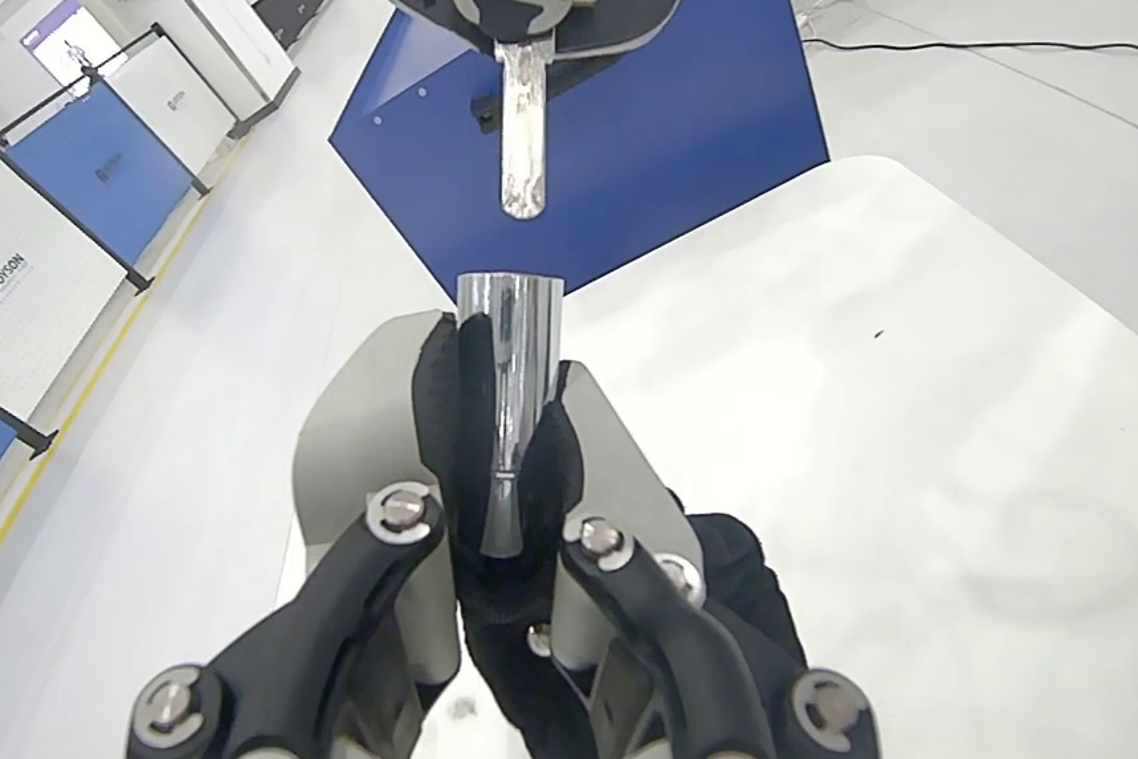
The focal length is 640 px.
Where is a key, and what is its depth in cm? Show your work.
Position in the image: (525, 64)
Endpoints: (523, 43), (523, 219)
Size in pixels = 219 - 43 = 176 px
Physical size ≈ 3.0 cm
Depth = focal length · physical size / size in pixels = 640 · 3.0 / 176 = 10.9 cm
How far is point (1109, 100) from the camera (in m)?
1.19
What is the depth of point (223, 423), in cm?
222.6
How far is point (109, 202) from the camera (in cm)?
410.6
